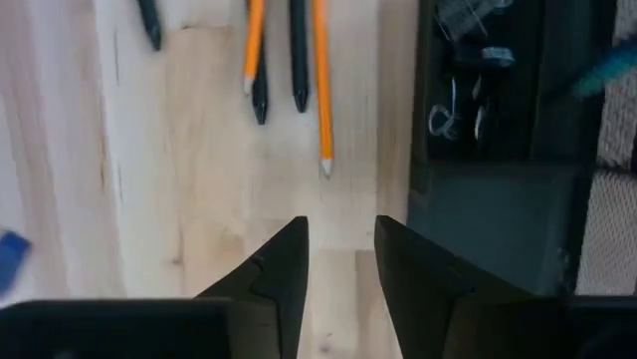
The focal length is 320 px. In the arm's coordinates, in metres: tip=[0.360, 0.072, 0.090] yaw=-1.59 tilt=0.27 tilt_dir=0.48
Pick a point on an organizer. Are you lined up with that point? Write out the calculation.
Organizer: pixel (498, 150)
Going straight down, the gripper lands at: (354, 188)
Error right in the picture ≈ 0.086 m
Error up in the picture ≈ 0.025 m
Picture right, in the arm's axes = (cos(yaw), sin(yaw)) = (cos(-1.59), sin(-1.59)) = (-0.019, -1.000)
Picture up, in the arm's axes = (-sin(yaw), cos(yaw)) = (1.000, -0.019)
Move = error right · picture right + error up · picture up = 0.086 · (-0.019, -1.000) + 0.025 · (1.000, -0.019) = (0.023, -0.086) m
New position = tip + move = (0.360, 0.072) + (0.023, -0.086) = (0.383, -0.014) m
Distance to move = √(0.023² + (-0.086)²) = 0.089 m
Lined up (within 0.02 m)? 0.089 ≥ 0.02, so no
